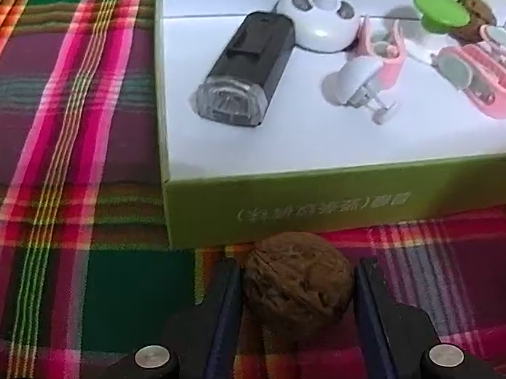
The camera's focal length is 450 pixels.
0.5 inches wide hole, the walnut pass or not
No.

The walnut at (298, 294) to the green box at (370, 203), how far?
1.9 inches.

Of the two, the green box and the walnut, which one is farther back?
The green box.

